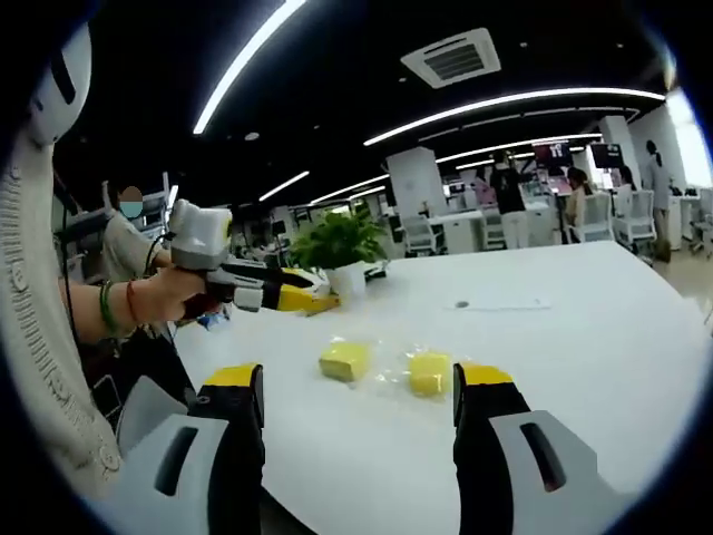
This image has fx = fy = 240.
### For the square block near (345, 359) and the plant near (345, 240), which is farther from the camera? Tell me briefly.
The plant sits farther back.

### Which one is deeper in the image, the spot at (506, 143) or the spot at (528, 388)? Tell me briefly.
The spot at (506, 143) lies farther out.

### Tell me if the spot at (421, 207) is farther away than the spot at (232, 94). (Y/N)
Y

### Depth reading at the spot at (441, 167)? Tell me briefly.
Looks like 5.75 metres.

### Tell me how much more distant the spot at (428, 88) is than the spot at (554, 261). Tell me briefly.
Close to 1.98 metres.

### How far does the square block near (345, 359) sit from the plant near (345, 240)? Tell me briefly.
About 0.50 metres, straight-line.

### How much is the distance from the spot at (506, 143) to the spot at (441, 167)? Tell me briefly.
Estimated: 1.99 metres.

